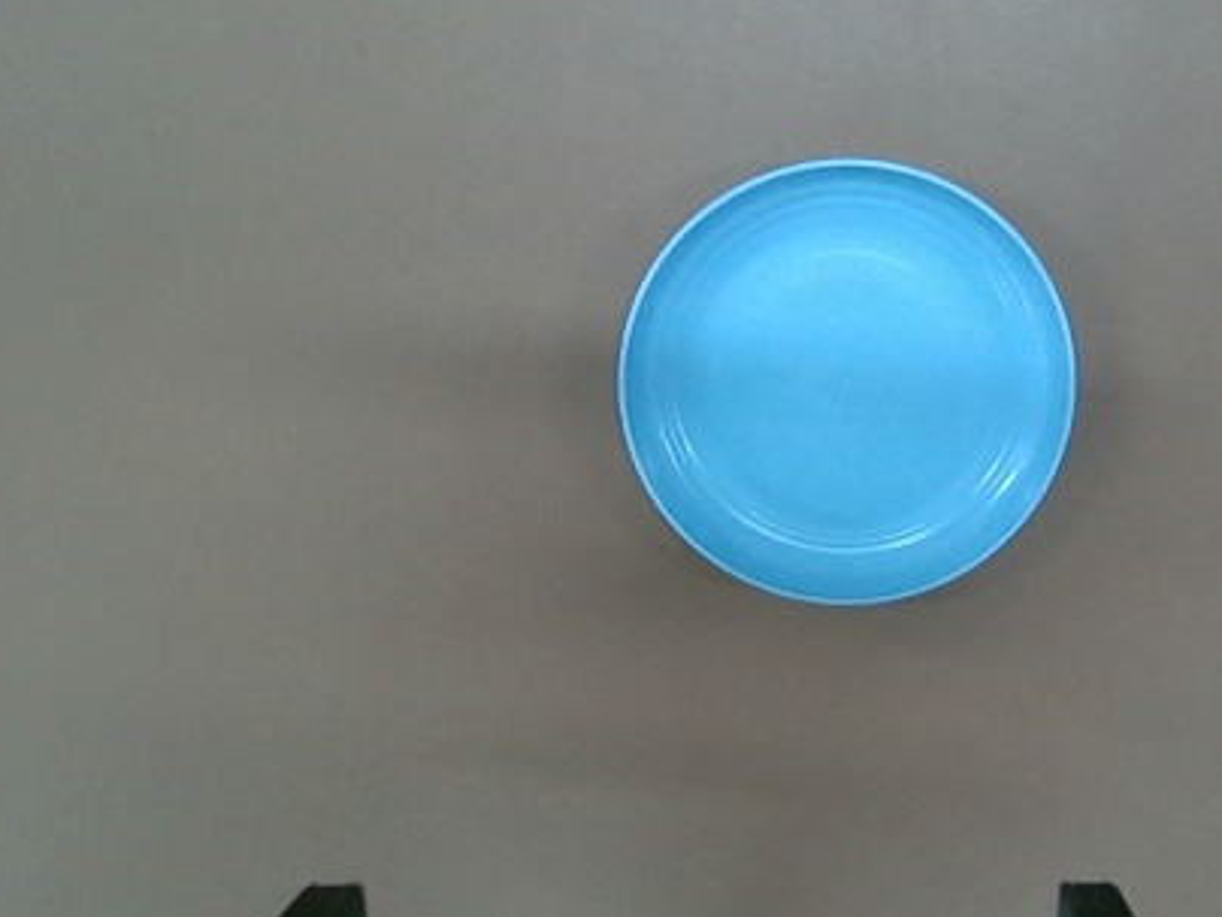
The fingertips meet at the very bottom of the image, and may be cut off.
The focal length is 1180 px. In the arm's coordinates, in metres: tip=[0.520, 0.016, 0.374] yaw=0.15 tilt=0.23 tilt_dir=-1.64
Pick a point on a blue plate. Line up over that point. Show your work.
Blue plate: pixel (845, 358)
Spot straight below the gripper: (808, 340)
Offset right in the picture ~ 0.017 m
Offset up in the picture ~ -0.009 m
Picture right, in the arm's axes = (cos(yaw), sin(yaw)) = (cos(0.15), sin(0.15)) = (0.989, 0.149)
Picture up, in the arm's axes = (-sin(yaw), cos(yaw)) = (-0.149, 0.989)
Move = offset right * picture right + offset up * picture up = 0.017 * (0.989, 0.149) + (-0.009) * (-0.149, 0.989) = (0.018, -0.006) m
New position = tip + move = (0.520, 0.016) + (0.018, -0.006) = (0.538, 0.010) m
Length of the move = sqrt(0.018**2 + (-0.006)**2) = 0.019 m
Lined up to begin with (within 0.02 m)? 0.019 < 0.02, so yes
